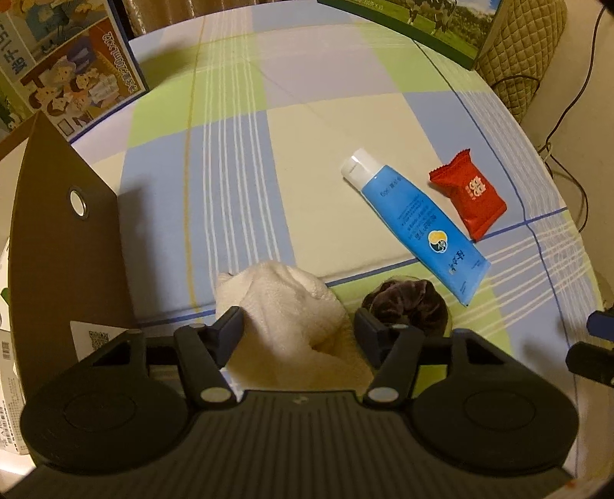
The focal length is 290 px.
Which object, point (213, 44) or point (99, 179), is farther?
point (213, 44)

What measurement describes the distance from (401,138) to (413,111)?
0.046 m

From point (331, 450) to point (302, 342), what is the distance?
82 millimetres

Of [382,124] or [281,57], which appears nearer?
[382,124]

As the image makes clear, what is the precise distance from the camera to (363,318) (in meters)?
0.125

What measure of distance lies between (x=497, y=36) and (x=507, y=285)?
0.580 m

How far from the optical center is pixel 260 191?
0.221m

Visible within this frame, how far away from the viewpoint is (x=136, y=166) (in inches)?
9.14

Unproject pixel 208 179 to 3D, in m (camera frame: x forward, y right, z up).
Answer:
(0.225, -0.076, 0.053)

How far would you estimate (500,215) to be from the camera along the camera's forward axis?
0.673ft

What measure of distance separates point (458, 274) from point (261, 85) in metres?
0.260

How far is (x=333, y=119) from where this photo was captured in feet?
0.815

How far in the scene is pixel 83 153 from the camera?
0.795 ft

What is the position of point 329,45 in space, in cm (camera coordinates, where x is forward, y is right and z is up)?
(29.8, 3.7, 25.0)

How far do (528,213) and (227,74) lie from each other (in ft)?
1.156

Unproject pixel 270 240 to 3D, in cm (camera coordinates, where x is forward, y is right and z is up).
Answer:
(20.6, -2.1, 0.2)

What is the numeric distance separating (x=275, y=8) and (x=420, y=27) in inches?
8.98

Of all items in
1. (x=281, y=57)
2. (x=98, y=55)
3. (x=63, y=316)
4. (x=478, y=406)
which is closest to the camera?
(x=478, y=406)

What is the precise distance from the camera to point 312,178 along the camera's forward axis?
22.5 centimetres

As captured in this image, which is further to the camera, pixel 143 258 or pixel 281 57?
pixel 281 57

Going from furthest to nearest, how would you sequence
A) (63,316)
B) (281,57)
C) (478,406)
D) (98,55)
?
(281,57) > (98,55) > (63,316) > (478,406)

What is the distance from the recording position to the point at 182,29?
33.0cm

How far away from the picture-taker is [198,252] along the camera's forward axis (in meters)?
0.203
